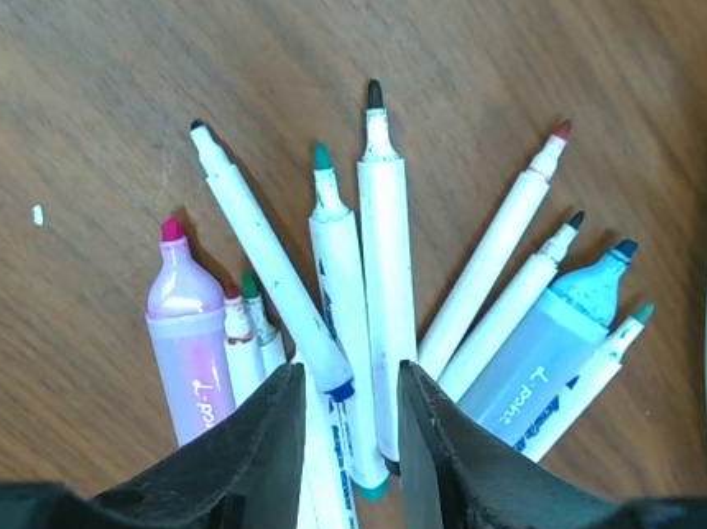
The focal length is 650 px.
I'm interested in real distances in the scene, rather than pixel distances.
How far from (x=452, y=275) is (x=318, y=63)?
7.1 centimetres

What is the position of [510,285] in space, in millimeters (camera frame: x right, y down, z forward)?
(46, 6, 189)

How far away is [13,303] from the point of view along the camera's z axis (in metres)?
0.18

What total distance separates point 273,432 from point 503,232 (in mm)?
105

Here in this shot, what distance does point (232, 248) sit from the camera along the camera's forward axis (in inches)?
7.21

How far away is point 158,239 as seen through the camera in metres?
0.18

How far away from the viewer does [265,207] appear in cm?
18.1

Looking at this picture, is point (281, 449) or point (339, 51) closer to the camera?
point (281, 449)

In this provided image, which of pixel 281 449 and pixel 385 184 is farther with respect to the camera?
pixel 385 184

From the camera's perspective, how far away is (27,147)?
170 mm

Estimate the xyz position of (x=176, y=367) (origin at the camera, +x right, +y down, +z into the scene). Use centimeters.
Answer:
(-4.9, 2.9, 17.8)

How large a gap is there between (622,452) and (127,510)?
19.4 centimetres

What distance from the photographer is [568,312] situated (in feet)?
0.61

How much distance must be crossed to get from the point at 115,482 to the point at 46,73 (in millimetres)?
124

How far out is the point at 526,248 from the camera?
0.19m

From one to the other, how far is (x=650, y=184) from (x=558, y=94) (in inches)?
1.56

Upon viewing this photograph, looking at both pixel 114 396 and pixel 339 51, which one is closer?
pixel 339 51

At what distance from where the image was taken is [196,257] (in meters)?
0.18

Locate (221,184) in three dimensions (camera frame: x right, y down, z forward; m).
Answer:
(-0.034, -0.021, 0.170)

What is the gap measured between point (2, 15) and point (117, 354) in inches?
3.69

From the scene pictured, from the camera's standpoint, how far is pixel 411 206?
7.26 inches

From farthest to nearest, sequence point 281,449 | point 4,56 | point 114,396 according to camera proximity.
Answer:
point 114,396 > point 4,56 > point 281,449

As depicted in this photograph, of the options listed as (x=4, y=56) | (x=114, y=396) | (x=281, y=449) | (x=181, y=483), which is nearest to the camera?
(x=181, y=483)
